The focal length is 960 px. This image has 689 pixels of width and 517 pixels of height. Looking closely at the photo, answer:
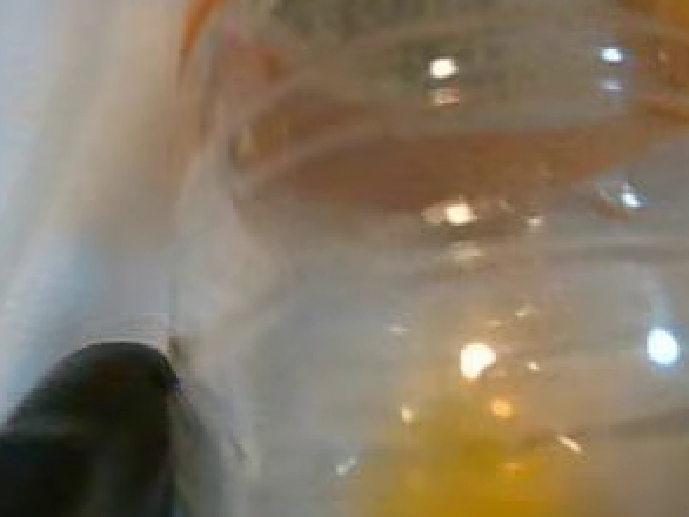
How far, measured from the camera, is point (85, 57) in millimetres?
123

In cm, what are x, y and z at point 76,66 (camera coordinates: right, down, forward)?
(-3.4, -2.4, 12.3)

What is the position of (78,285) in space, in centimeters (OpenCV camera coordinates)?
(-2.9, 0.3, 10.6)

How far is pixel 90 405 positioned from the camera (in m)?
0.08

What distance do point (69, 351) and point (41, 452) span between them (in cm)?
2.8

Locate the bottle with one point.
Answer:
(478, 219)

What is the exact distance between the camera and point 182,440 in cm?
8.7

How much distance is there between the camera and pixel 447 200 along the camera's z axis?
0.261 feet

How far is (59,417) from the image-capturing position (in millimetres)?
79

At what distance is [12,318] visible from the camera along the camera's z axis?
4.10 inches

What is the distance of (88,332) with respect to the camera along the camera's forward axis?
10.3 cm

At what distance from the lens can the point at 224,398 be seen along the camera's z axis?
8.2 centimetres
